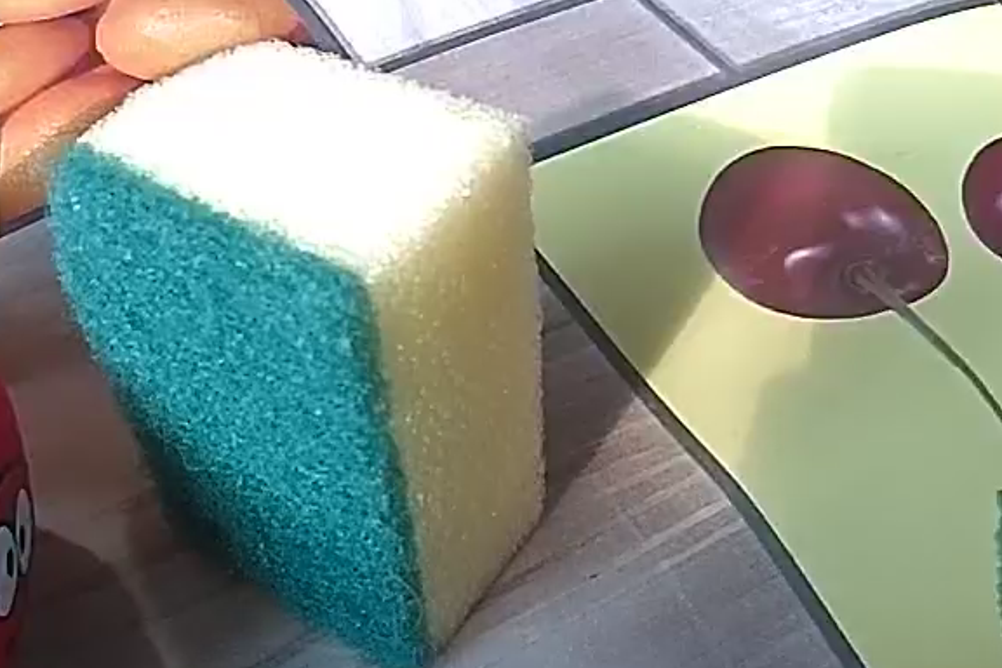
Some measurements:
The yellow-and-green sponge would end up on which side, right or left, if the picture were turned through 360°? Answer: left
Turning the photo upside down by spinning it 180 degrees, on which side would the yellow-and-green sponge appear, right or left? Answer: right
